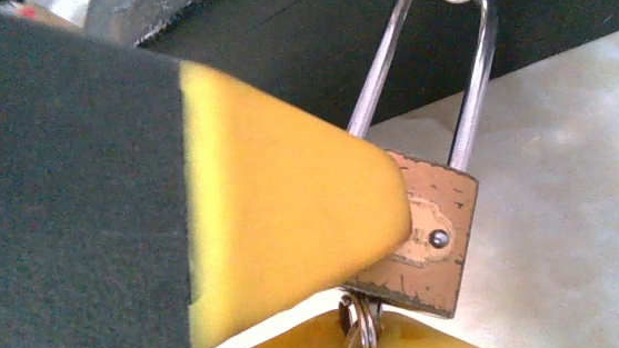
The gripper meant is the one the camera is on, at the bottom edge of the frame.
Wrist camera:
If the end effector wanted to touch the padlock @ column 417, row 278, how should it shift along each of its own axes? (in mm) -> Right by 11 millimeters, then up by 21 millimeters, then back by 6 millimeters
